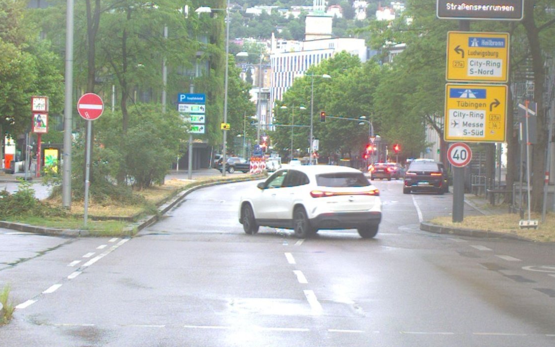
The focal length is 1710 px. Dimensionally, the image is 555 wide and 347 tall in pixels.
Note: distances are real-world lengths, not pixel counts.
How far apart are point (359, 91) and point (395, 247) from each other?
8.79m

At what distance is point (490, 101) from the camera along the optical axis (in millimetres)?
41783

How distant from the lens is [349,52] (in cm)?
4190

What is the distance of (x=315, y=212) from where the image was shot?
123 feet

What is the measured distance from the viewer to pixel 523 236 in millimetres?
37814

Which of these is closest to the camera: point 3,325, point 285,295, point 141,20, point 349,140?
point 3,325

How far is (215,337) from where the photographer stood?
15.8m

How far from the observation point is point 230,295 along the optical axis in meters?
21.0

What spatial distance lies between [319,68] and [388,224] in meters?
6.33

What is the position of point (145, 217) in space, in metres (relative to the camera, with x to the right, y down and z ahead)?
(-3.27, 1.09, 42.55)

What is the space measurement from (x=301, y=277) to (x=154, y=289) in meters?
3.34

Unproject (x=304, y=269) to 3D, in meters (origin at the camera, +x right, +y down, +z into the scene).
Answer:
(0.43, 1.49, 26.67)

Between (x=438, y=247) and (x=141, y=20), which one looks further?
(x=141, y=20)

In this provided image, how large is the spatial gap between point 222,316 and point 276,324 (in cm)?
102

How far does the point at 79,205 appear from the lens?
139 ft

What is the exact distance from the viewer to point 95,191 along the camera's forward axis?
48.5 m

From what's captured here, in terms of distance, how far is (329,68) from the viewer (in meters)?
42.1

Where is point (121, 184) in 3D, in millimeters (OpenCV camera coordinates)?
(-4462, 315, 48943)

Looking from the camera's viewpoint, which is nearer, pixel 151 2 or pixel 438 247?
pixel 438 247

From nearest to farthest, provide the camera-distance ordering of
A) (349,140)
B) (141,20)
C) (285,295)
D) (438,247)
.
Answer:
(285,295) < (438,247) < (349,140) < (141,20)

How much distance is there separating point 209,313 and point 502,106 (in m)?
24.6

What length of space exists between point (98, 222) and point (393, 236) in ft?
23.2

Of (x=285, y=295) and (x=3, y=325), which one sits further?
(x=285, y=295)
